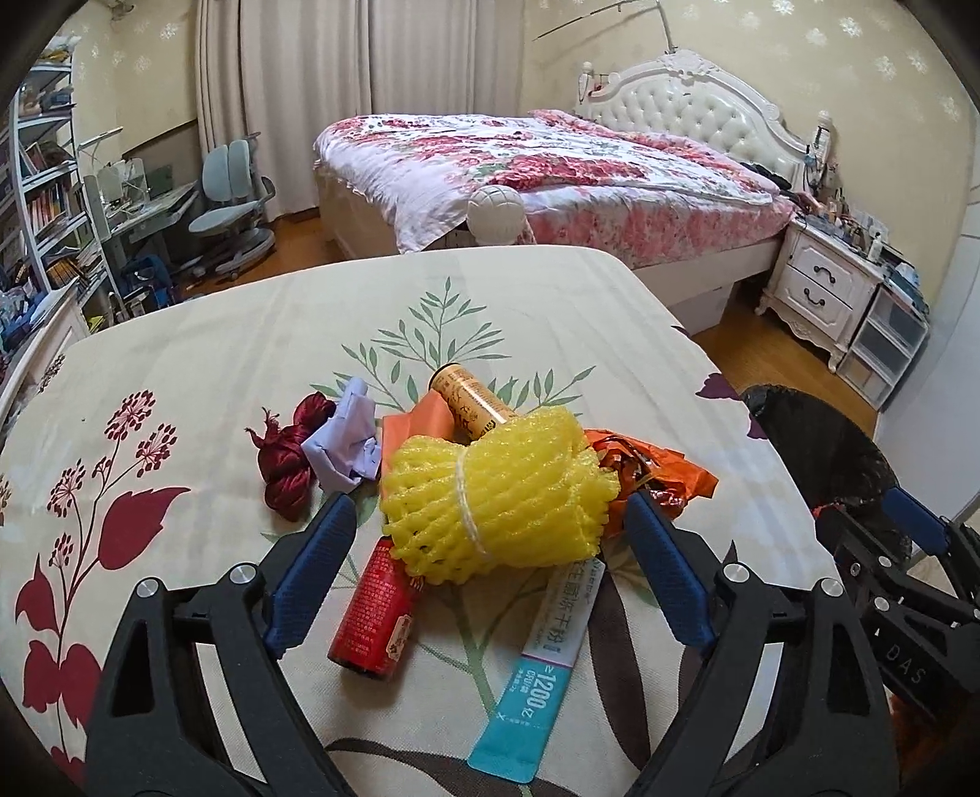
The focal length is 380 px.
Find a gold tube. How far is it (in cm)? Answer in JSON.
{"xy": [469, 408], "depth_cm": 17.5}
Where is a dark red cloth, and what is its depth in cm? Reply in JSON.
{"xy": [291, 460], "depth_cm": 15.0}
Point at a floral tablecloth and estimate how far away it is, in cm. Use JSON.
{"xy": [184, 368], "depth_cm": 22.4}
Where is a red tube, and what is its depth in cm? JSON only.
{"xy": [377, 613], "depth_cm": 10.5}
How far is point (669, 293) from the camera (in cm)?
100.9
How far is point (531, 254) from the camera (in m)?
0.348
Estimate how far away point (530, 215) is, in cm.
58.6
